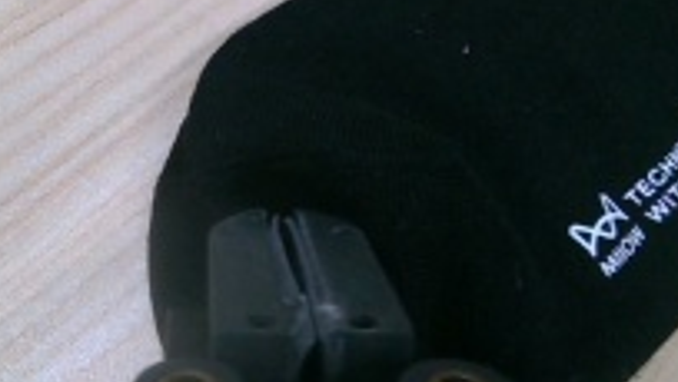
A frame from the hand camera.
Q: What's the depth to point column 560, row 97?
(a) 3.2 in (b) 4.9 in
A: (b) 4.9 in
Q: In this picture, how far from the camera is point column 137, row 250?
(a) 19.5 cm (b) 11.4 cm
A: (b) 11.4 cm
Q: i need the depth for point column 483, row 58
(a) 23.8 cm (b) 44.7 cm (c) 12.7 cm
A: (c) 12.7 cm
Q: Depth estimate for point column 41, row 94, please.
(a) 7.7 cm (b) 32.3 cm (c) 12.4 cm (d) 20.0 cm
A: (c) 12.4 cm
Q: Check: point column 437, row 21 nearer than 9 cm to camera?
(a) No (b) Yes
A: (a) No
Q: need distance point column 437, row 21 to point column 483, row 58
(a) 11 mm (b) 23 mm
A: (a) 11 mm
